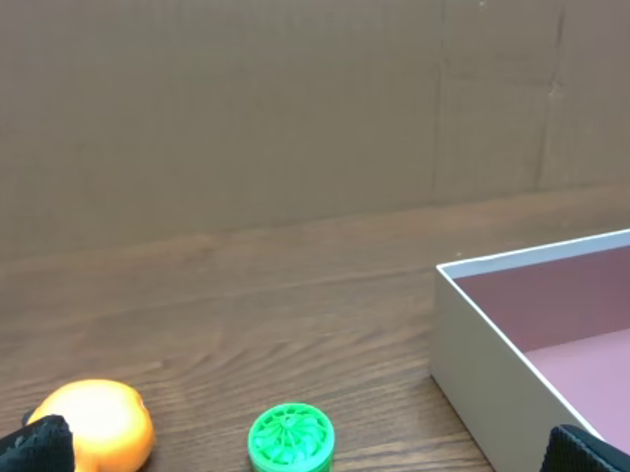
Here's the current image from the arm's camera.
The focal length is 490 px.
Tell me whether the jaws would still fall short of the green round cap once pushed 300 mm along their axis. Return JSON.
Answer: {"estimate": false}
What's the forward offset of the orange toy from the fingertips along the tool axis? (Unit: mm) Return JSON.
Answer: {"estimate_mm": 139}
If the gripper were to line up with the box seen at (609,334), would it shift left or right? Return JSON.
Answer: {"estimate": "right"}
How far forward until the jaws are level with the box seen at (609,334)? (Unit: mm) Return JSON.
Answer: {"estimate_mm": 243}
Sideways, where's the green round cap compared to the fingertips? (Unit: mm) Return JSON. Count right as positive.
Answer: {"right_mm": -12}
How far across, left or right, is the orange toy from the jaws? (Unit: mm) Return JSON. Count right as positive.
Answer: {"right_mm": -120}
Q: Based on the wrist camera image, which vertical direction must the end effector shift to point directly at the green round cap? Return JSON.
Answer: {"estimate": "down"}
